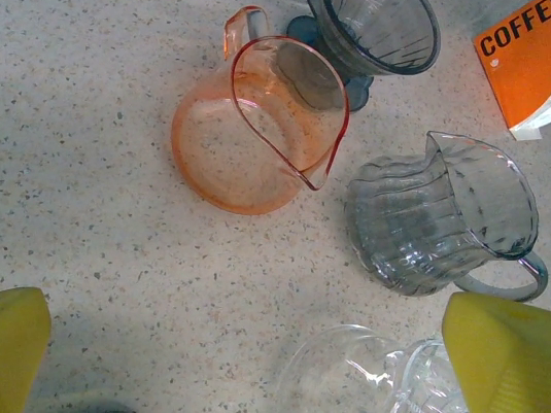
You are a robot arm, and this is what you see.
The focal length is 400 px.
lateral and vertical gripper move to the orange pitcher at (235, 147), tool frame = Left: 0.3 in / down: 2.0 in.
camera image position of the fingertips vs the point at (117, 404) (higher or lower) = Higher.
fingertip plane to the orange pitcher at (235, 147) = 8.0 in.
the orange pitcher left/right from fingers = Left: 0.3 in.
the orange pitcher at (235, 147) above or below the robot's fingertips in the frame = Above.
